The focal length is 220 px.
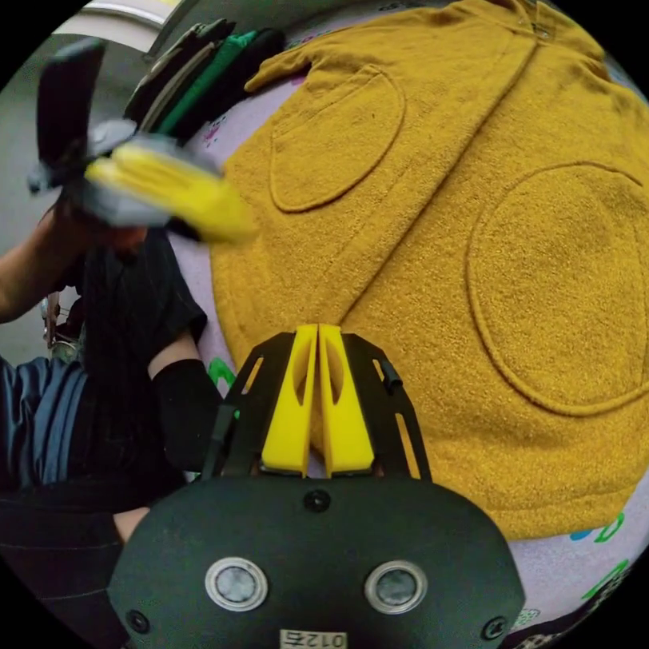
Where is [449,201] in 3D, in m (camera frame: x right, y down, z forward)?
(0.076, -0.074, 0.112)

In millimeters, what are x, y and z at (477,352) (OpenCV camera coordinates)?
(81, 14, 102)

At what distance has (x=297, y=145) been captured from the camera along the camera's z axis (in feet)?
0.58

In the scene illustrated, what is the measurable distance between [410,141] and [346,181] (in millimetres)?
57

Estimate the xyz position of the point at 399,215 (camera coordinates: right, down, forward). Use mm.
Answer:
(46, -67, 125)

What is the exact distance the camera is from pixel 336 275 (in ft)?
0.47

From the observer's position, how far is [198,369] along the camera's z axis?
0.712ft

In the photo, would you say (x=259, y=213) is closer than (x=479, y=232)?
No

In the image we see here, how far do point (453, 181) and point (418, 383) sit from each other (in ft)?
0.41

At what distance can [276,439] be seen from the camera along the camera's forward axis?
0.204ft

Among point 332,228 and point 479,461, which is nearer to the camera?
point 479,461

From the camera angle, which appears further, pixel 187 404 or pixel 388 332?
pixel 187 404

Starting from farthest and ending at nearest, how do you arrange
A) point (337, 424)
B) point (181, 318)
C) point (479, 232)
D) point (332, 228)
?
point (181, 318) > point (332, 228) > point (479, 232) > point (337, 424)

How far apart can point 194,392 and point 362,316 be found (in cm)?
18.2

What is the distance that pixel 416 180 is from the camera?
0.391 ft

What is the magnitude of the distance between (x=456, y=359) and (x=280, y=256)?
14.4 centimetres

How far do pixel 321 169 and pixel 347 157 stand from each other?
0.92 inches

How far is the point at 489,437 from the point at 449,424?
0.97 inches

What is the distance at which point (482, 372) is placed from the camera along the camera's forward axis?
99 mm

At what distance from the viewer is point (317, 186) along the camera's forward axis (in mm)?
158

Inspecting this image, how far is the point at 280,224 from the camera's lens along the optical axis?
17.4cm

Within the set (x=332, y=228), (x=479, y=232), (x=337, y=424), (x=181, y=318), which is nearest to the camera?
(x=337, y=424)

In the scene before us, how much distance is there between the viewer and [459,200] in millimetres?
108
